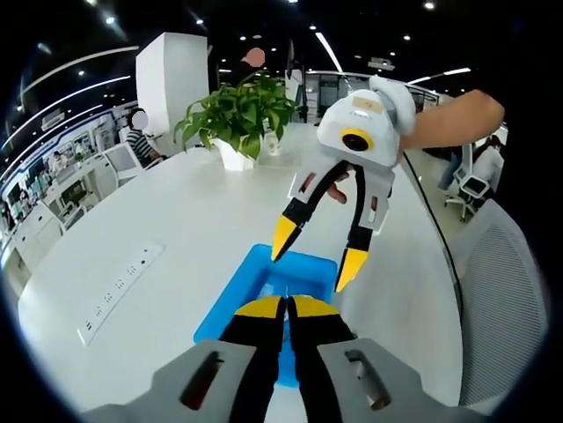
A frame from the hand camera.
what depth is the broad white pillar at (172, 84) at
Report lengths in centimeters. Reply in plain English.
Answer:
The broad white pillar at (172, 84) is at a depth of 201.9 centimeters.
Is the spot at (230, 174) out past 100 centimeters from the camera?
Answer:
no
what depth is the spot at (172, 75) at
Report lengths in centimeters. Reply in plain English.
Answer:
Along the camera's viewing axis, the spot at (172, 75) is 193.8 centimeters out.
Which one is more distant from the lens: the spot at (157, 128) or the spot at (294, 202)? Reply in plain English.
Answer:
Comparing how far the spot at (157, 128) and the spot at (294, 202) are from the camera, the farther is the spot at (157, 128).
